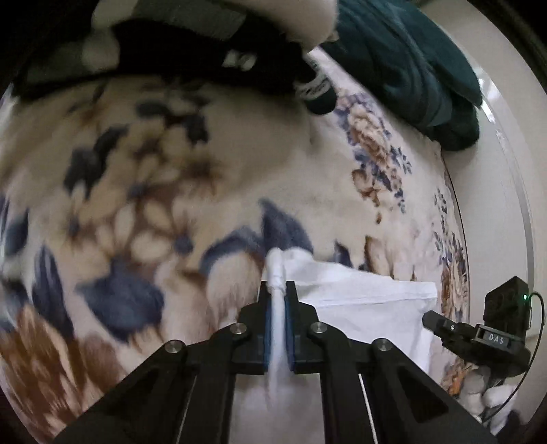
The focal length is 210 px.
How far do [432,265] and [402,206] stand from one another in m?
0.145

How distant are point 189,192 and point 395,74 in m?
0.401

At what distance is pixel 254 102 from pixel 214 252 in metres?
0.136

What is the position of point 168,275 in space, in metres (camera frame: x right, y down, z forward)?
(-0.059, 0.025, 0.103)

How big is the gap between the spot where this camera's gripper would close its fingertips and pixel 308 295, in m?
0.028

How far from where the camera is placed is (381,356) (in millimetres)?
60

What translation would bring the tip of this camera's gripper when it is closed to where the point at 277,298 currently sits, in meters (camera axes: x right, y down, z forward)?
(0.002, 0.002, -0.021)

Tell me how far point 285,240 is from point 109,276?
0.118 m

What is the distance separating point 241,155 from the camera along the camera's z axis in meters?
0.146

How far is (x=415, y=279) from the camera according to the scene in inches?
9.73

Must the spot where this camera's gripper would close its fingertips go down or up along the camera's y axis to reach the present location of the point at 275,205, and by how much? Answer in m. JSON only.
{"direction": "up", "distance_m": 0.054}

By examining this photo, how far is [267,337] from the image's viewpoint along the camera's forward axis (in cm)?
8.2

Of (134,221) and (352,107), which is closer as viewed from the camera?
(134,221)

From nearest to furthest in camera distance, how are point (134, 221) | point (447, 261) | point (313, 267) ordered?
point (134, 221)
point (313, 267)
point (447, 261)

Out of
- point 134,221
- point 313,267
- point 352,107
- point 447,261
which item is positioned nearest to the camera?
point 134,221

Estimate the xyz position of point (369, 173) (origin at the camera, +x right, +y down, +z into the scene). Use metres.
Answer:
(0.116, -0.071, 0.233)

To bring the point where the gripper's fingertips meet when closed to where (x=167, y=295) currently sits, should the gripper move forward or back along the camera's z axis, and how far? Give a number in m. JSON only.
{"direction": "back", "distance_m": 0.030}

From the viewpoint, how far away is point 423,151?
407 millimetres

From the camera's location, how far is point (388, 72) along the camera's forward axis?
10.05 inches

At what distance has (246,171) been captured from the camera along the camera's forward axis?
146 mm

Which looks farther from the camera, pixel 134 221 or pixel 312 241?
pixel 312 241

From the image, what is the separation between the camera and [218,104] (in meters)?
0.143

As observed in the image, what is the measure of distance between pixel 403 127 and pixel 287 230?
1.348ft

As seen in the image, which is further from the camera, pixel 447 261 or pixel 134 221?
pixel 447 261

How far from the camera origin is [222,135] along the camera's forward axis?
14.0 cm

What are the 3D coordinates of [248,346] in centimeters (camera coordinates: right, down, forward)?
(-1.0, 4.4, 7.2)

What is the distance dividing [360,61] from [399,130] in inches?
6.27
